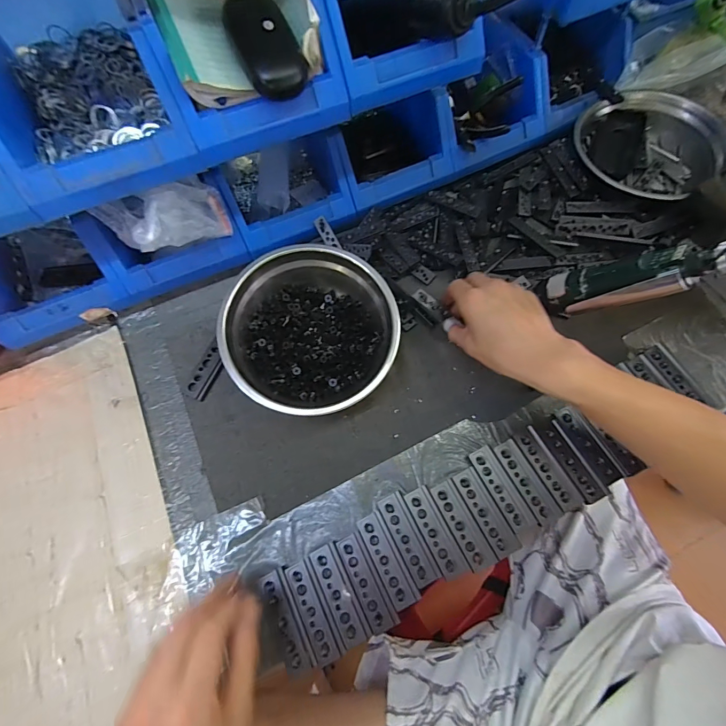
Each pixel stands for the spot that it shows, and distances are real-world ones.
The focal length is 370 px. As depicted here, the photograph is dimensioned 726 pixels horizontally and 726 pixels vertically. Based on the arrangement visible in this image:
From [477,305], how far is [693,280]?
6.67 inches

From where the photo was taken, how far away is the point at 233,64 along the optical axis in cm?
33.6

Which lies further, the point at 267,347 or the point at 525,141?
the point at 525,141

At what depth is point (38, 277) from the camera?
0.485 m

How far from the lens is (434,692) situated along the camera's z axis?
42.9cm

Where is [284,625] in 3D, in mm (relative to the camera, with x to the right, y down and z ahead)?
(-75, 252, 348)

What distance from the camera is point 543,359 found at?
33.2 cm

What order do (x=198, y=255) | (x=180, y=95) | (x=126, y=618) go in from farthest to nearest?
(x=198, y=255), (x=126, y=618), (x=180, y=95)

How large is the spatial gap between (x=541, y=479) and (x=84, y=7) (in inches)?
27.63

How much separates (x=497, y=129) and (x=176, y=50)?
15.22 inches

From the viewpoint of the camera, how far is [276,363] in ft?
1.405

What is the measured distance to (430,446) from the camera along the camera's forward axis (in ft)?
1.365

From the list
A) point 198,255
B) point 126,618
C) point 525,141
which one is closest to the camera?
point 126,618

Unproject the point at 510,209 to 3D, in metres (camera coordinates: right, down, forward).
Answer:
(0.214, -0.220, 0.530)

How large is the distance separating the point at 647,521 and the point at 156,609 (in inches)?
25.99

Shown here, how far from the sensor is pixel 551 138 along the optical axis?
529mm

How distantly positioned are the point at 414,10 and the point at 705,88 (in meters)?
0.518

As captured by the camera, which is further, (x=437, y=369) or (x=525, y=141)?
(x=525, y=141)

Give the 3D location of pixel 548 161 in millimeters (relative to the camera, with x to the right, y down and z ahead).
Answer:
(269, -292, 533)

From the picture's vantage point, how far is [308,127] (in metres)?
0.371

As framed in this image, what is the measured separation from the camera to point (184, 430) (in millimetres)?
433

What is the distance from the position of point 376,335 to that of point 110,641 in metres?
0.406
